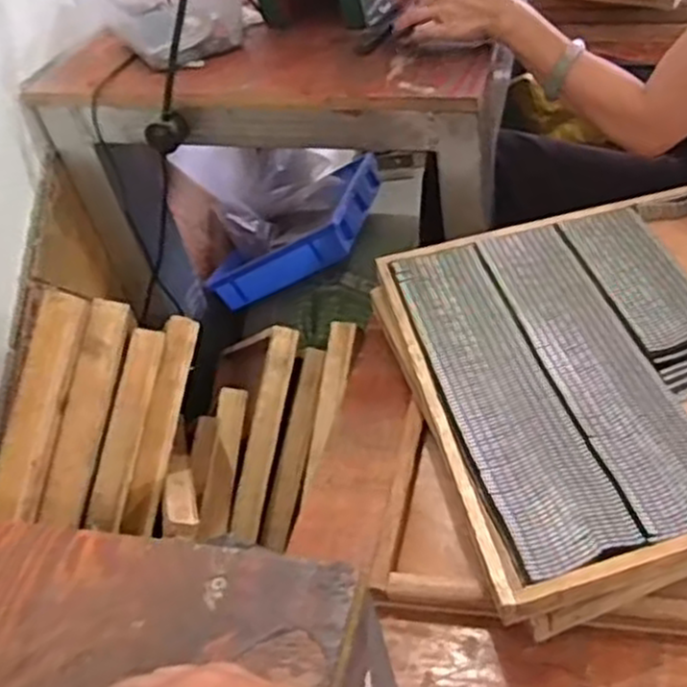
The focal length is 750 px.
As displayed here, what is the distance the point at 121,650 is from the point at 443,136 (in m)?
0.563

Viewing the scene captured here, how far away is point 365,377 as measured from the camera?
79.3 cm

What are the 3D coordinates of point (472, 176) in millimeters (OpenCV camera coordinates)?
(140, -179, 793)

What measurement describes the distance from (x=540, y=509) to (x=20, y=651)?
1.096 ft

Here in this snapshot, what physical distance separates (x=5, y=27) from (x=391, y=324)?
0.522 metres

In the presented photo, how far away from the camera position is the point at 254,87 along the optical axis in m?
0.811

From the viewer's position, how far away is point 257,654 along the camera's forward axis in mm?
372

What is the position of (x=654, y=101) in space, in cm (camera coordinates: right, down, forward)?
(32.8, -25.5, 74.9)

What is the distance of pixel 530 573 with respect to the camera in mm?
509

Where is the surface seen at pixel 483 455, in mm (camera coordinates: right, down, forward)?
(112, 88, 583)

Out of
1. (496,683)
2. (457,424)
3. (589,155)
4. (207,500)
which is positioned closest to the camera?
(496,683)

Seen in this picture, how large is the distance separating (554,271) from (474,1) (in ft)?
1.007

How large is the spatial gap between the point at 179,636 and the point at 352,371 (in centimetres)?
44.2

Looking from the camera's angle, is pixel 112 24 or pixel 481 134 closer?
pixel 481 134

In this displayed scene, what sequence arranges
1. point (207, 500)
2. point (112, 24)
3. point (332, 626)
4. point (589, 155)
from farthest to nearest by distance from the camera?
point (112, 24)
point (589, 155)
point (207, 500)
point (332, 626)

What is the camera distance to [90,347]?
2.145 ft

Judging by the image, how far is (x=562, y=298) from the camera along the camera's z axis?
0.697 meters

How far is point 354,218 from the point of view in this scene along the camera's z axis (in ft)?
4.050

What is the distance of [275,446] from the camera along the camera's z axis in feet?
2.712

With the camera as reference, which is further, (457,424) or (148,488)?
(148,488)

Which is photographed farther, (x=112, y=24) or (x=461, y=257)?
(x=112, y=24)

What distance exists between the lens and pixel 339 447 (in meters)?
0.734

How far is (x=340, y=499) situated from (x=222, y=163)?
80.5cm
